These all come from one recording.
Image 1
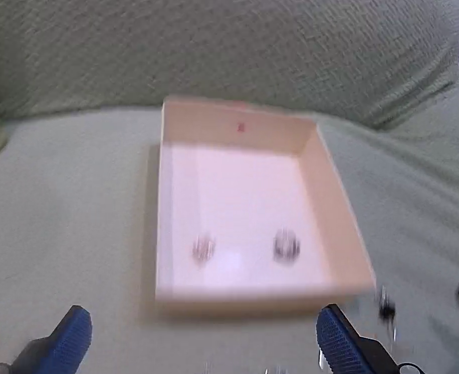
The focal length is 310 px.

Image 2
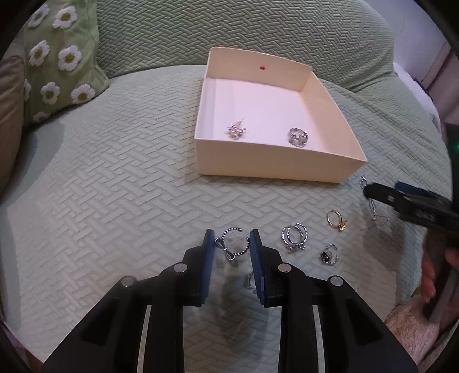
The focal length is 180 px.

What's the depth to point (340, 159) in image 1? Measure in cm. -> Approximately 38.7 centimetres.
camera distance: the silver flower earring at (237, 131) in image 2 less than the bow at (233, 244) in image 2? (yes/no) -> No
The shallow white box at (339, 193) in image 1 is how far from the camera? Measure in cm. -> 29.2 centimetres from the camera.
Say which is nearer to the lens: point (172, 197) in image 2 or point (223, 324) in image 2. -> Should be point (223, 324) in image 2.
